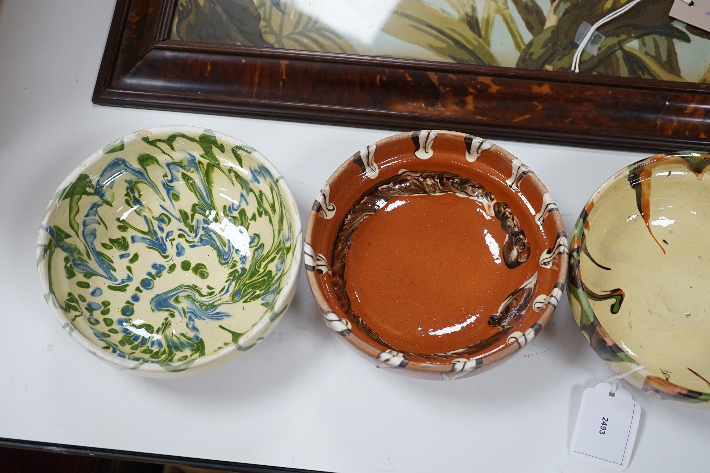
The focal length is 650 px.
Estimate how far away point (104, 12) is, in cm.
53.4
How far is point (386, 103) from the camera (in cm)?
47.9
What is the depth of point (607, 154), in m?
0.48
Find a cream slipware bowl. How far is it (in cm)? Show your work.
Position in the image: (171, 252)
Endpoints: (43, 290), (297, 211)
Span in the image = √((297 - 43)² + (290 - 211)²) = 266 px
True span ≈ 17.8 cm
Distance from the camera = focal length × true span / span in the image = 650 × 17.8 / 266 = 43.5 cm
